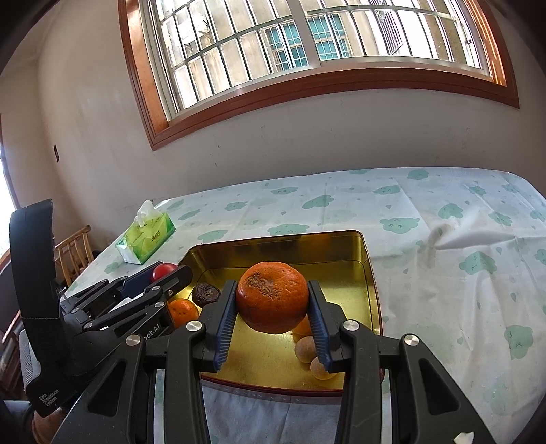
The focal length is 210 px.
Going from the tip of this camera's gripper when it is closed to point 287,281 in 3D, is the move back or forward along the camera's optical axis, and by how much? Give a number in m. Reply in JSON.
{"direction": "back", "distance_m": 0.024}

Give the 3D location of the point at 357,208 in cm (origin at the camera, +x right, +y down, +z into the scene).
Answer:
(15.8, -4.4, 36.1)

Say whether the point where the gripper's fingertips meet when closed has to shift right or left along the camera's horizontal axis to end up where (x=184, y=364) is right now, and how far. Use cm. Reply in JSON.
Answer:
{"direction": "left", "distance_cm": 3.0}

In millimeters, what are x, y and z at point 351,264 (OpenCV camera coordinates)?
(101, 40, 250)

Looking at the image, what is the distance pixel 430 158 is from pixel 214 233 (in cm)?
65.2

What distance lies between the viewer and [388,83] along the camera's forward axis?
412 mm

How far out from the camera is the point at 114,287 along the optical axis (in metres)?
0.147

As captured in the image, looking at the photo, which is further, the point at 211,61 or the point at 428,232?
the point at 211,61

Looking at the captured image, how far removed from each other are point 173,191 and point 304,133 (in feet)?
2.202

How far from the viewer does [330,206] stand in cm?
39.0

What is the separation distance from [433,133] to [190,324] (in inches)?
28.08

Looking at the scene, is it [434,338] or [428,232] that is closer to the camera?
[434,338]

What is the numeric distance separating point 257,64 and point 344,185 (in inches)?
26.71

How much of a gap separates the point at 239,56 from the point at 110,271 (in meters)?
0.940

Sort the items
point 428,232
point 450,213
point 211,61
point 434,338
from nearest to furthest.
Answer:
point 434,338, point 428,232, point 450,213, point 211,61

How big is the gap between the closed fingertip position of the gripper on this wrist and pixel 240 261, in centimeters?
17.0

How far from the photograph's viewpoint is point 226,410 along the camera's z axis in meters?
0.135

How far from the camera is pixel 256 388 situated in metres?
0.113

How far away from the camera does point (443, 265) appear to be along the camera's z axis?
195 mm

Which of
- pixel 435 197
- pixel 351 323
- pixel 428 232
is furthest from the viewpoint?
pixel 435 197

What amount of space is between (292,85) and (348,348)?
2.149 ft

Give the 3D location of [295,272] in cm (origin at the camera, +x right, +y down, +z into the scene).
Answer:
(1.3, 2.2, 11.3)

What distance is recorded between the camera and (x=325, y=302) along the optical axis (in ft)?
0.315

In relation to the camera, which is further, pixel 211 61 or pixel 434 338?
pixel 211 61

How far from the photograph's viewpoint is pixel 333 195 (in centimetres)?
42.5

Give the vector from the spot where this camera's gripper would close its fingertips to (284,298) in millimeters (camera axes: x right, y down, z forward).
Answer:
(5, -4, -31)

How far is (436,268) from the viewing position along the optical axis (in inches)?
7.73
